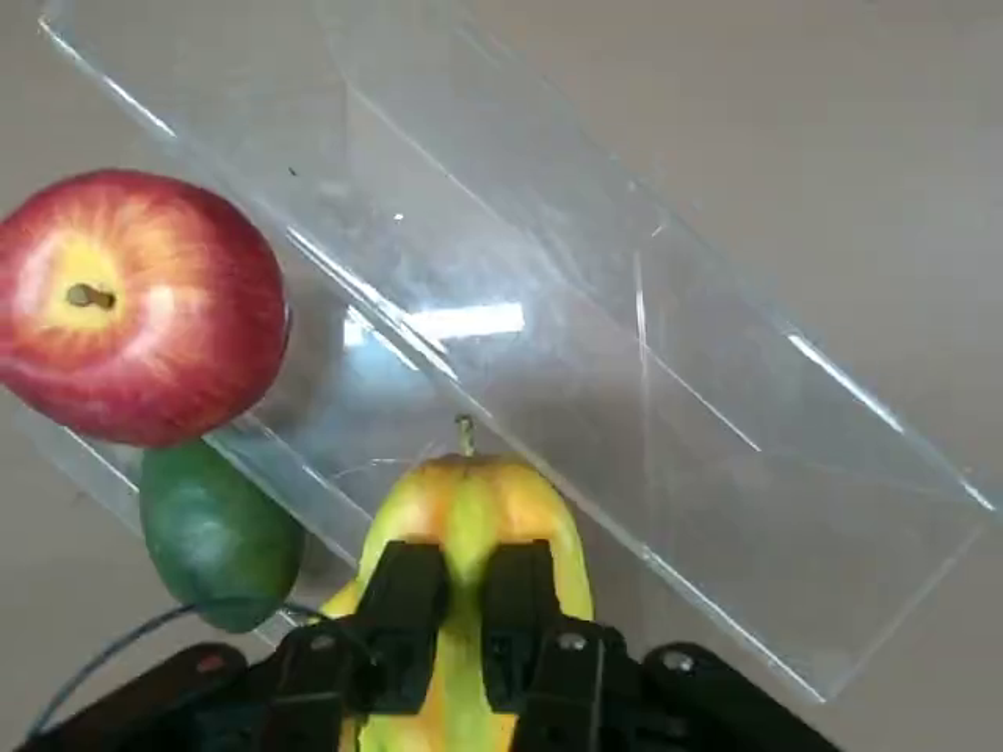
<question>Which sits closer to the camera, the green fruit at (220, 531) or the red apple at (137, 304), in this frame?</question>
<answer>Between the green fruit at (220, 531) and the red apple at (137, 304), the lens is nearest to the red apple.</answer>
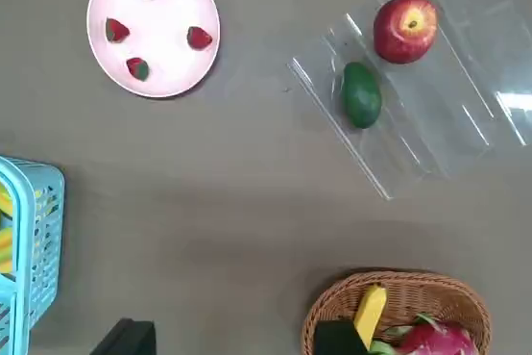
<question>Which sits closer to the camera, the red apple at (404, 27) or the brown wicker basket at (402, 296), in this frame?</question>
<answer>Between the red apple at (404, 27) and the brown wicker basket at (402, 296), the lens is nearest to the red apple.</answer>
